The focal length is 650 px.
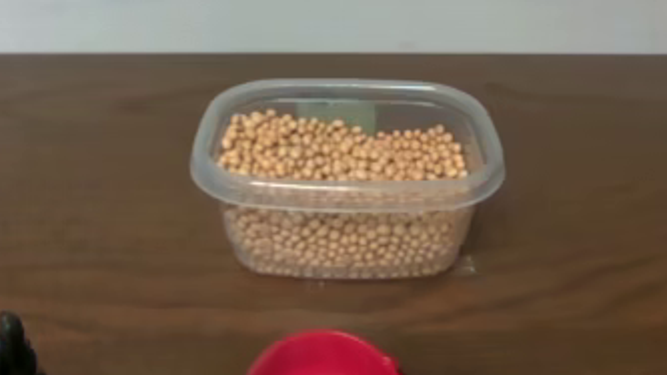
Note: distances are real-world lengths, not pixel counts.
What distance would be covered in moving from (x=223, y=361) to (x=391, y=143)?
158 mm

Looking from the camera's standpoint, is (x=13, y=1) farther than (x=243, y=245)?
Yes

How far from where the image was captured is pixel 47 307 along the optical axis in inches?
13.33

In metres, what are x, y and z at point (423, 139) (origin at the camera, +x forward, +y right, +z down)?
(0.385, 0.054, -0.029)

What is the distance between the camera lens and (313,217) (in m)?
0.321

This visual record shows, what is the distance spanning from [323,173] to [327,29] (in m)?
0.280

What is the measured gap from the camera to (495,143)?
13.13 inches

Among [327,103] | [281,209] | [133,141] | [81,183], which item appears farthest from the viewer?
[133,141]

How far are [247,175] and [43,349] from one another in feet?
0.418

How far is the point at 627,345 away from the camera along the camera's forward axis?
31.5cm

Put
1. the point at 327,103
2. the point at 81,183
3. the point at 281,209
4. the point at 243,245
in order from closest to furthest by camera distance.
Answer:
the point at 281,209
the point at 243,245
the point at 327,103
the point at 81,183

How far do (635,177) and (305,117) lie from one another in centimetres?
23.2

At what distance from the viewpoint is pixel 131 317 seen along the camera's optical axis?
0.333 m

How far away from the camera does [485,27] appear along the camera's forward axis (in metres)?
0.603

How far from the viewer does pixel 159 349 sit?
31.5cm

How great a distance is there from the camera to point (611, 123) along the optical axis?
0.501 meters

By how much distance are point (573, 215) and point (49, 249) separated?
31.4 centimetres

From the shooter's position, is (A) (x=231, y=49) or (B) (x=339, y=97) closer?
(B) (x=339, y=97)

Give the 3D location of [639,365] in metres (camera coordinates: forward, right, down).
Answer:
(0.306, 0.145, 0.084)

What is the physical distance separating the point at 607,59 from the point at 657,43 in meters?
0.058

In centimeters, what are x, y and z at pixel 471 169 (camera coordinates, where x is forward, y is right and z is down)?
(34.7, 7.4, -1.0)

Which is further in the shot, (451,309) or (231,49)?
(231,49)

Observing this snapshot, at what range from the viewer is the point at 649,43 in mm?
617
